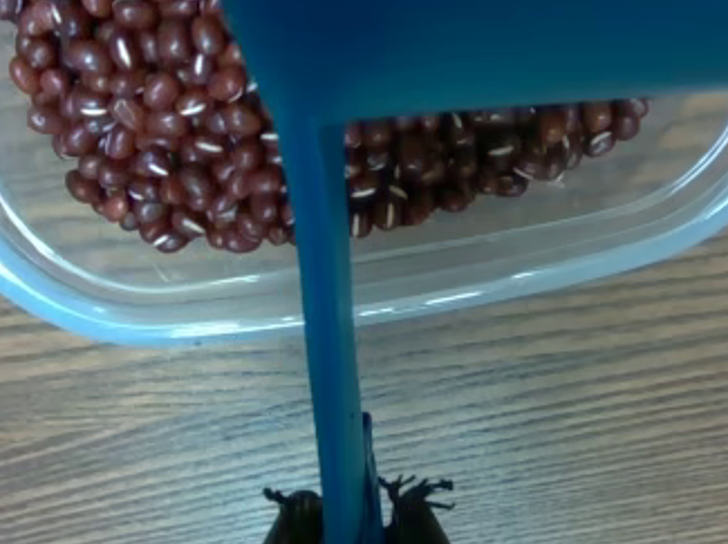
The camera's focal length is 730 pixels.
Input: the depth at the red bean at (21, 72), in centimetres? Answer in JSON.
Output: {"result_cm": 14.1}
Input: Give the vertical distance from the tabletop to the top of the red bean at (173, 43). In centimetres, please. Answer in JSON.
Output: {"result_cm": 6.0}
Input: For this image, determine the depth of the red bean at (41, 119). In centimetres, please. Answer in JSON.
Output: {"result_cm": 14.5}
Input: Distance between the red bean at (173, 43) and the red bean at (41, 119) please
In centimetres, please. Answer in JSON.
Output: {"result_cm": 3.4}
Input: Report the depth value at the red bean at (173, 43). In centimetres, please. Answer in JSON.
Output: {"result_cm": 13.2}
